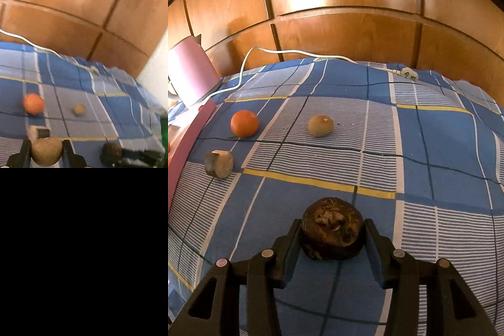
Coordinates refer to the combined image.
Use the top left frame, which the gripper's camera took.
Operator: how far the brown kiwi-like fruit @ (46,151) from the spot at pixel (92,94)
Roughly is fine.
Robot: Around 32 cm, point to point.
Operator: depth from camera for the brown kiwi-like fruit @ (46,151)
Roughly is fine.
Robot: Approximately 9 cm.
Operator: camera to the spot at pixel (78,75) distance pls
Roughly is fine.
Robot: I'd say 43 cm.
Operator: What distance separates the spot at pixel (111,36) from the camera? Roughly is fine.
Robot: I'd say 60 cm.
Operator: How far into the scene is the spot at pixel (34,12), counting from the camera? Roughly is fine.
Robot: 42 cm.
